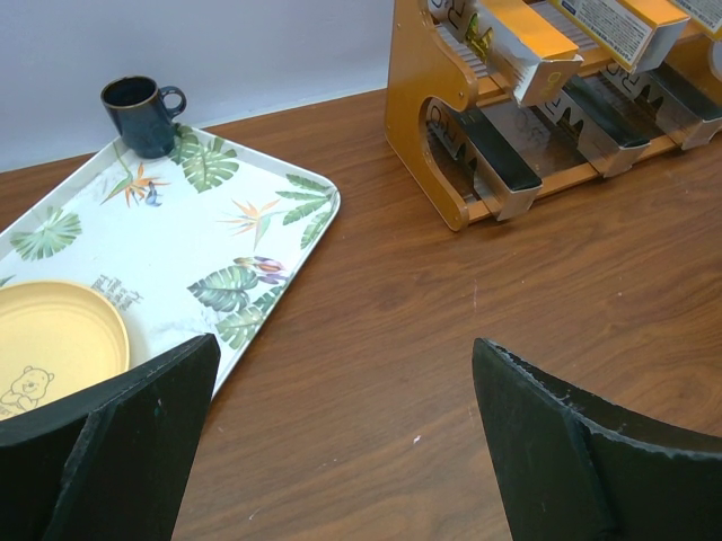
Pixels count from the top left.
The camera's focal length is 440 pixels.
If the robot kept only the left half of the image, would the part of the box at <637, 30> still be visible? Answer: no
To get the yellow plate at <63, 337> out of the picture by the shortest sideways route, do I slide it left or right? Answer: left
